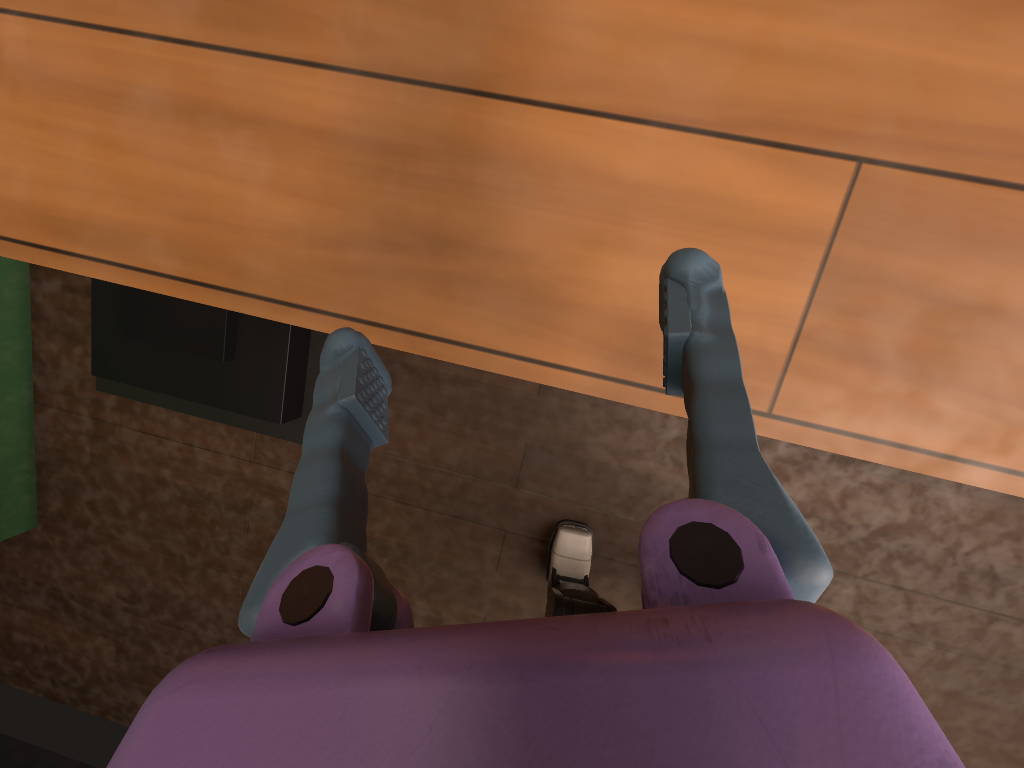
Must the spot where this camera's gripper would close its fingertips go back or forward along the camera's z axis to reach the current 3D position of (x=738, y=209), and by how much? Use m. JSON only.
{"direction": "forward", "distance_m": 0.025}

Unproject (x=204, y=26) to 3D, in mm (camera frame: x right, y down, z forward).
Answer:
(-143, -167, 174)

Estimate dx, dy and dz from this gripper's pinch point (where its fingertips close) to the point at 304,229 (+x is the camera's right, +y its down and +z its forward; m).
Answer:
(-0.102, -0.055, 0.050)

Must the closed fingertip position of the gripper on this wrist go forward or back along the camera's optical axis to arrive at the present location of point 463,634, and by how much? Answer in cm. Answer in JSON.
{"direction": "back", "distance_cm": 9.0}

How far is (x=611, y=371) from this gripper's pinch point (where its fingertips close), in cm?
6.6

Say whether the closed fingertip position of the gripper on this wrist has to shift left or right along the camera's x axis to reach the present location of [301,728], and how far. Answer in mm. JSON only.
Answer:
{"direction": "left", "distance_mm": 22}

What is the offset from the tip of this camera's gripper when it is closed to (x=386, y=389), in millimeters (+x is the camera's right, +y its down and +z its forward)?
(-47, 23, 6)

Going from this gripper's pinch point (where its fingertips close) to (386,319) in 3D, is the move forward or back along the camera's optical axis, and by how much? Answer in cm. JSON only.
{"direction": "forward", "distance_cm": 5.2}

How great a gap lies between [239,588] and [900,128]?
1610 mm

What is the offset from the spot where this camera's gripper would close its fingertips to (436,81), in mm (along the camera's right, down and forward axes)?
(-33, -113, 31)

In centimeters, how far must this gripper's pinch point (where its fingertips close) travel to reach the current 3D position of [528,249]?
5.7

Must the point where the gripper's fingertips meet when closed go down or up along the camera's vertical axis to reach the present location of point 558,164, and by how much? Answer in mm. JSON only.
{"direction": "up", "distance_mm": 76}

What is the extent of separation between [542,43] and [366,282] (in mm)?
130

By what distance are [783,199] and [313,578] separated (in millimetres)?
207

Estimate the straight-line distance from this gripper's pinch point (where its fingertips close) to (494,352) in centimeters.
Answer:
4.9

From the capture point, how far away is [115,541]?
3.917 ft

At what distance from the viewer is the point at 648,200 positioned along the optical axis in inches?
6.42

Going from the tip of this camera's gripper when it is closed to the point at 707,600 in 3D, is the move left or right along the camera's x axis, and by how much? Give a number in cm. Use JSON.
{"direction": "right", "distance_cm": 2.6}

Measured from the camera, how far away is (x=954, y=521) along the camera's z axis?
2.871 ft

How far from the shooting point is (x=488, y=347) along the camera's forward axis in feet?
0.599
